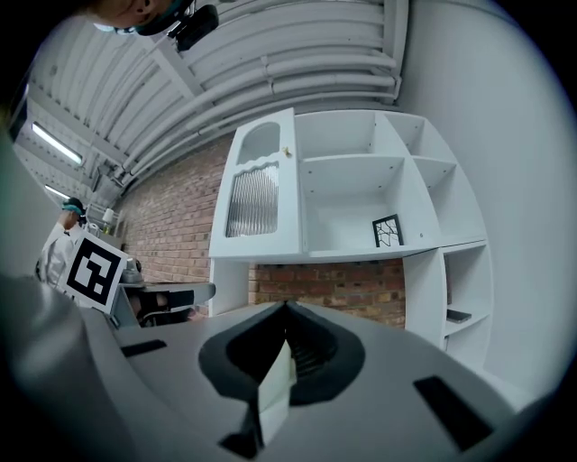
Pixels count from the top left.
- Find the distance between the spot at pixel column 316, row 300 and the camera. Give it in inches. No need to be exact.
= 22
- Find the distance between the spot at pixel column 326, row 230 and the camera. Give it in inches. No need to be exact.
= 23
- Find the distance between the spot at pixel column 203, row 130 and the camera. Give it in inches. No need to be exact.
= 40
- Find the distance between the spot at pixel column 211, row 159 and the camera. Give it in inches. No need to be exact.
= 41
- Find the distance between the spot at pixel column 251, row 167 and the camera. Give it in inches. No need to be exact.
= 18
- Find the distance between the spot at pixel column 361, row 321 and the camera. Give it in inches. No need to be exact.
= 3
